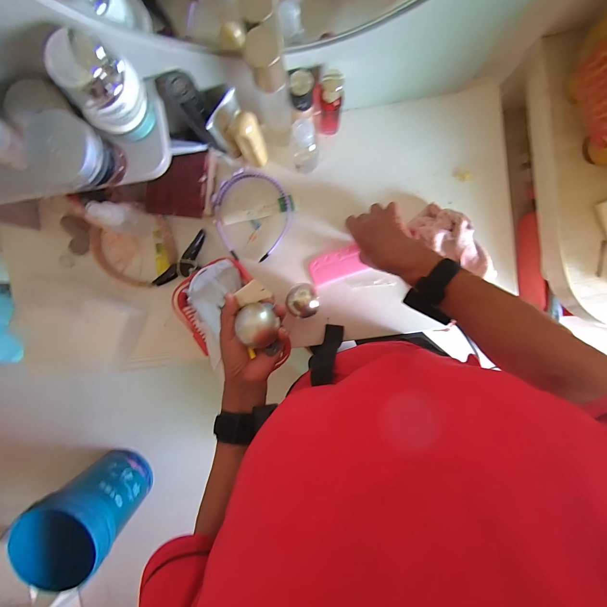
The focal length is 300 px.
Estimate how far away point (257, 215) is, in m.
0.504
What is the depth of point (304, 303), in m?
0.475
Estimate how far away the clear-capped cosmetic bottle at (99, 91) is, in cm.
32.9
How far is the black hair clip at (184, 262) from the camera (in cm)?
51.4
